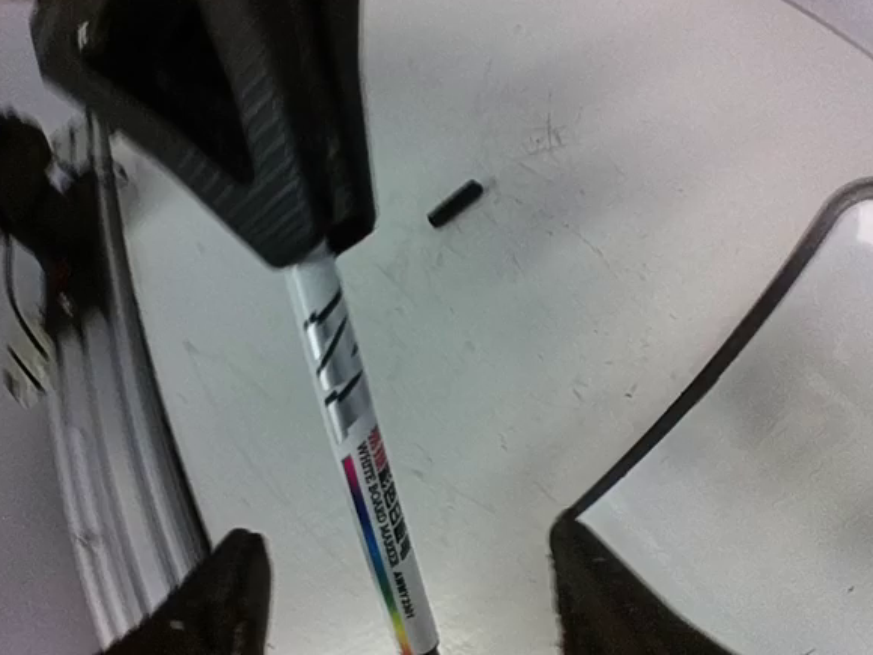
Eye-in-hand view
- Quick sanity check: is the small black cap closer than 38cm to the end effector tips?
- yes
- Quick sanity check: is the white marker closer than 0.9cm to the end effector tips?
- no
